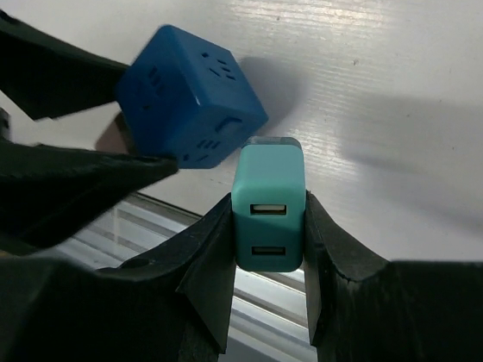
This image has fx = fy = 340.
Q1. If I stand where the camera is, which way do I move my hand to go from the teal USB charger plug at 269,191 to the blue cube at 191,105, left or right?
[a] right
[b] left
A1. [b]

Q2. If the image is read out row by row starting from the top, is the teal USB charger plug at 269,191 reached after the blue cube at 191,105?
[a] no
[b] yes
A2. [b]

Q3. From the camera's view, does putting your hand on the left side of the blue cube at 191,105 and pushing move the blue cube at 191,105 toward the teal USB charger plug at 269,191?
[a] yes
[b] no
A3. [a]

